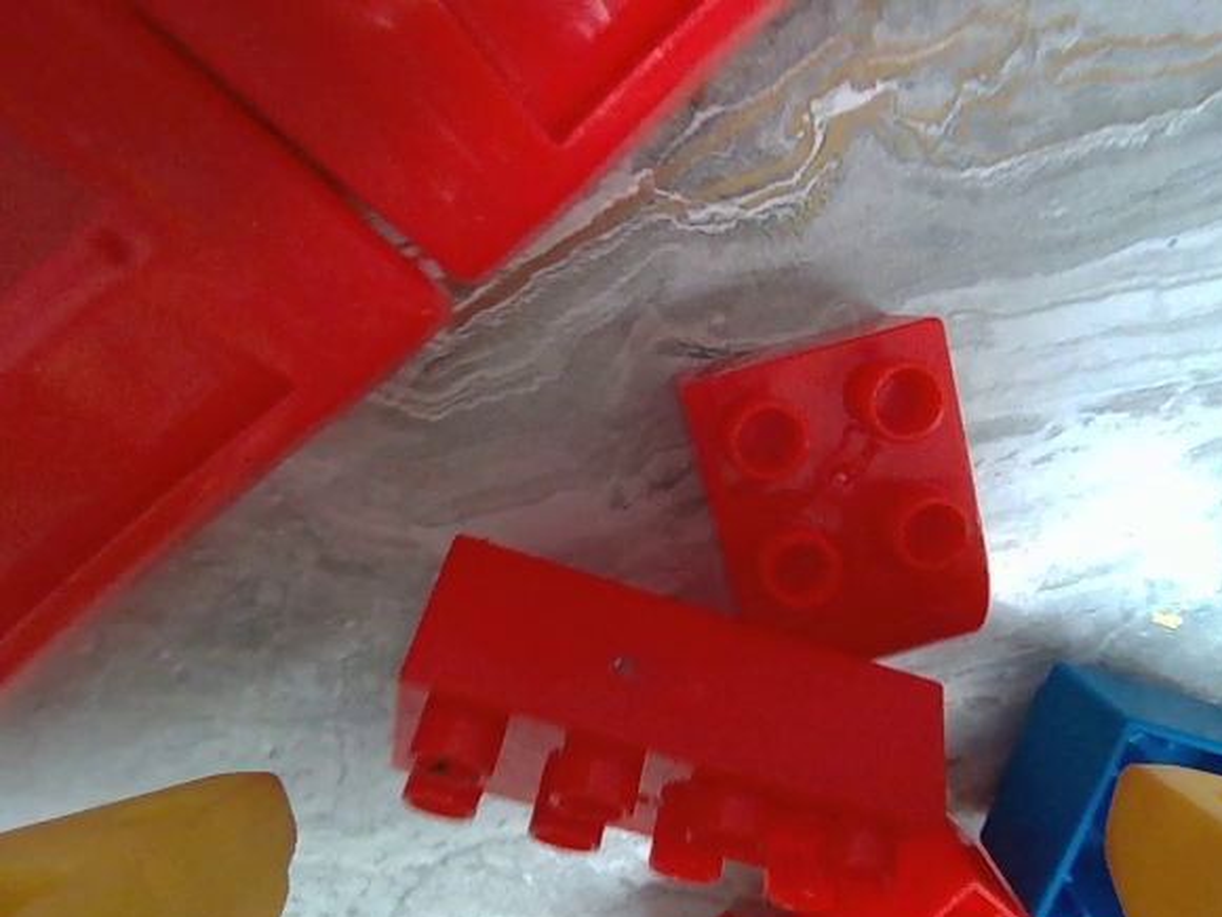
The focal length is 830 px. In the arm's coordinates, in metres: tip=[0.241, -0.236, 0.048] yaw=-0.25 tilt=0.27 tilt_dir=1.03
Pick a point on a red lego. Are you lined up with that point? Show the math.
Red lego: pixel (831, 443)
Spot straight below the gripper: (694, 811)
Error right in the picture ≈ 0.017 m
Error up in the picture ≈ 0.040 m
Picture right, in the arm's axes = (cos(yaw), sin(yaw)) = (cos(-0.25), sin(-0.25)) = (0.969, -0.247)
Picture up, in the arm's axes = (-sin(yaw), cos(yaw)) = (0.247, 0.969)
Move = error right * picture right + error up * picture up = 0.017 * (0.969, -0.247) + 0.040 * (0.247, 0.969) = (0.026, 0.035) m
New position = tip + move = (0.241, -0.236) + (0.026, 0.035) = (0.267, -0.201) m
Length of the move = sqrt(0.026^2 + 0.035^2) = 0.044 m
Lined up (within 0.02 m)? 0.044 >= 0.02, so no
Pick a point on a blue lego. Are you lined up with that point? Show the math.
Blue lego: pixel (1098, 722)
Spot straight below the gripper: (694, 811)
Error right in the picture ≈ 0.055 m
Error up in the picture ≈ 0.003 m
Picture right, in the arm's axes = (cos(yaw), sin(yaw)) = (cos(-0.25), sin(-0.25)) = (0.969, -0.247)
Picture up, in the arm's axes = (-sin(yaw), cos(yaw)) = (0.247, 0.969)
Move = error right * picture right + error up * picture up = 0.055 * (0.969, -0.247) + 0.003 * (0.247, 0.969) = (0.054, -0.011) m
New position = tip + move = (0.241, -0.236) + (0.054, -0.011) = (0.295, -0.247) m
Length of the move = sqrt(0.054^2 + (-0.011)^2) = 0.055 m
Lined up (within 0.02 m)? 0.055 >= 0.02, so no
